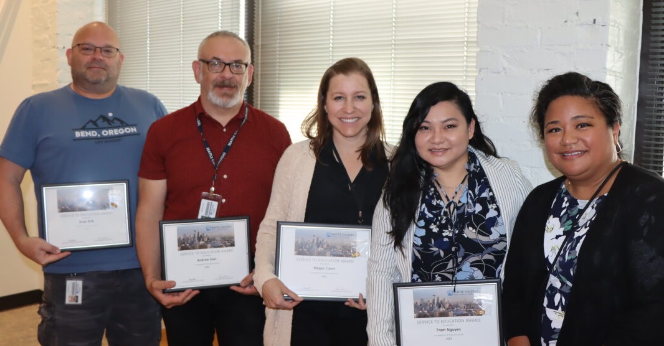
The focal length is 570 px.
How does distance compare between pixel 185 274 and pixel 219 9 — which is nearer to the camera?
pixel 185 274

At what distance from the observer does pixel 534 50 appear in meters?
2.46

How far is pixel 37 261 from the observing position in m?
2.72

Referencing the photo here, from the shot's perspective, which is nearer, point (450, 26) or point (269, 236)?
point (269, 236)

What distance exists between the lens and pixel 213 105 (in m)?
2.64

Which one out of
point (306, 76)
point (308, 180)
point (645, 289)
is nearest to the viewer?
point (645, 289)

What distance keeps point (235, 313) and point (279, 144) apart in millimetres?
813

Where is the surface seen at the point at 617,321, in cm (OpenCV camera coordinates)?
(84, 44, 167)

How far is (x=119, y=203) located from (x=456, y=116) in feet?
5.50

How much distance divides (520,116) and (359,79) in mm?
768

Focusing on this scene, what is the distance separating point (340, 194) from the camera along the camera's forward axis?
2.35 metres

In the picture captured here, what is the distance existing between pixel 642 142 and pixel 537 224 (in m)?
1.12

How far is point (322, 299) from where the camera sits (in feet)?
7.36

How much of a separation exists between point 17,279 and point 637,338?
495 cm

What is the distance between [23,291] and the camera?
5.01 meters

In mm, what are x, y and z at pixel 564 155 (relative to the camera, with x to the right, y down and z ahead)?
(732, -56, 1780)

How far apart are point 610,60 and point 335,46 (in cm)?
183

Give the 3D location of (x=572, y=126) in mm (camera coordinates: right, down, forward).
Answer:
(755, -147, 1774)

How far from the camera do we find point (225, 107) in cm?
263

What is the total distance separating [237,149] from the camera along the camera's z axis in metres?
2.62

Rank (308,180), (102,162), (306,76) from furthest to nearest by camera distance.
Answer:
(306,76), (102,162), (308,180)

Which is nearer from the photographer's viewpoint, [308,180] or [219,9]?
[308,180]

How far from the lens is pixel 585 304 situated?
66.7 inches
